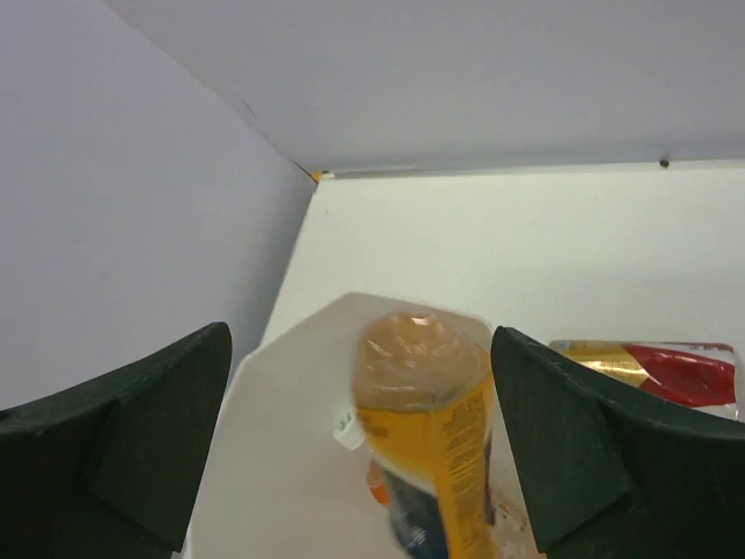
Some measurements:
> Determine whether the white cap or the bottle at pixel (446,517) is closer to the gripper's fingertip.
The bottle.
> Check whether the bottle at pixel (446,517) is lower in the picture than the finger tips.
Yes.
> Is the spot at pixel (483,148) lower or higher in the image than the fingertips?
Higher.
